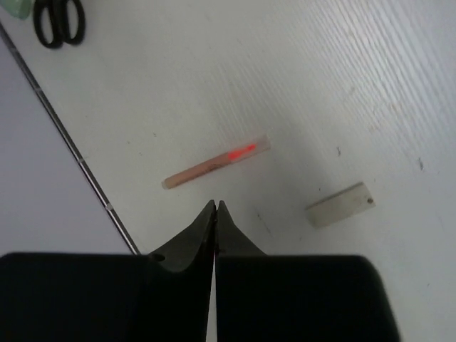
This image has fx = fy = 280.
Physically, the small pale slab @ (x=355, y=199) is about 5 centimeters in length.
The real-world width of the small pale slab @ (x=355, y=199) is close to 2 centimeters.
